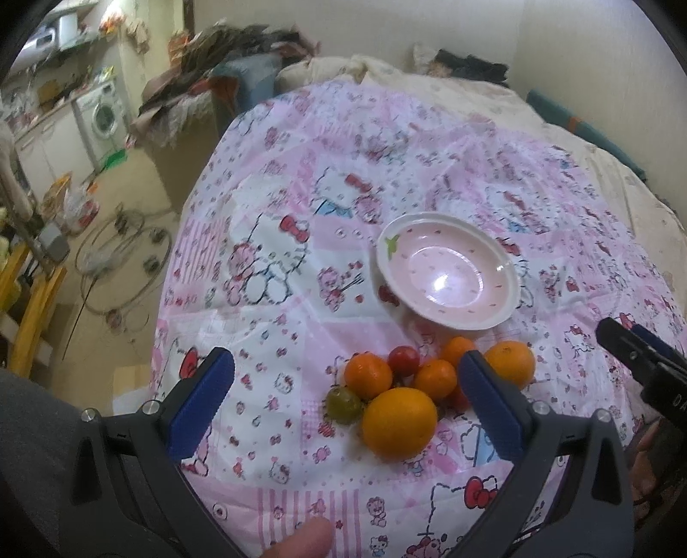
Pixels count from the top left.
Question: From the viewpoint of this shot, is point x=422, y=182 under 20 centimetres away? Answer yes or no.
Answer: no

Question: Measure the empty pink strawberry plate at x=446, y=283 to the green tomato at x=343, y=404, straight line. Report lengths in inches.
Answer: roughly 8.1 inches

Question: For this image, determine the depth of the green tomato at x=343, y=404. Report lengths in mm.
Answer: roughly 198 millimetres

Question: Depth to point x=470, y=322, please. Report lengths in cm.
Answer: roughly 27.1 centimetres

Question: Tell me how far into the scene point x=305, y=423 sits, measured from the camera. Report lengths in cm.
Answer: roughly 19.8 centimetres

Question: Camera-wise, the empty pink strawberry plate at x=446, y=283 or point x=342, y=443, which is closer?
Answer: point x=342, y=443

